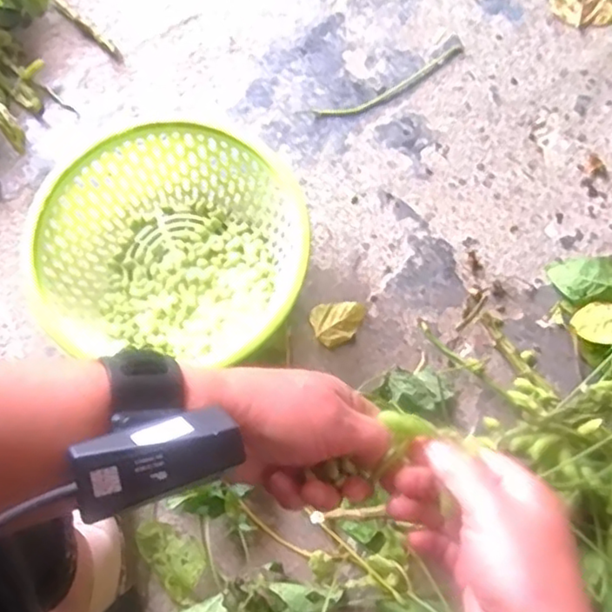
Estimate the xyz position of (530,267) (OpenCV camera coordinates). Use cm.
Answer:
(25.3, -4.3, 73.3)

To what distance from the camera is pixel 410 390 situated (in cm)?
66.1

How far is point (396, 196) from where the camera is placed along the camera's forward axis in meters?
0.76

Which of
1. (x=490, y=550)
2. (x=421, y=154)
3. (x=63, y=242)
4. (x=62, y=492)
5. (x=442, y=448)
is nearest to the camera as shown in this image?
(x=62, y=492)

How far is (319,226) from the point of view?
0.76 m

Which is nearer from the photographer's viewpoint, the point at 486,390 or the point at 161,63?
the point at 486,390

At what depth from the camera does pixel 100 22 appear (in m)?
0.84

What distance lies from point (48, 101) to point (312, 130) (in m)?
0.33

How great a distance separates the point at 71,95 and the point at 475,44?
0.51 metres

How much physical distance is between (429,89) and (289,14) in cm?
20.7

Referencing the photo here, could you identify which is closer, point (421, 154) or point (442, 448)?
point (442, 448)

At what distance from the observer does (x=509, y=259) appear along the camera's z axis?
0.74m

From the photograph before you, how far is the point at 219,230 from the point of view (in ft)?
2.44

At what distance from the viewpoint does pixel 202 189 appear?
0.75m

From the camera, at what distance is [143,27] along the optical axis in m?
0.84

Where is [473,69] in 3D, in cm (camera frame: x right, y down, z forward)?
(20.8, -29.3, 81.0)

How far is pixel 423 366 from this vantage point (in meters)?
0.71

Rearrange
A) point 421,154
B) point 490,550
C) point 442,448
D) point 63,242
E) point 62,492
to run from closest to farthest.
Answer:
point 62,492
point 490,550
point 442,448
point 63,242
point 421,154

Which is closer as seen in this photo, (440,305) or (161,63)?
(440,305)

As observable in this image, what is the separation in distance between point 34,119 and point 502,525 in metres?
0.73

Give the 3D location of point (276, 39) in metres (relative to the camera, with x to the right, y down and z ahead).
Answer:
(-0.037, -0.336, 0.823)

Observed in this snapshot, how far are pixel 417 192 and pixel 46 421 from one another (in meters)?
0.57

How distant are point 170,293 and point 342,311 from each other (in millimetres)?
189
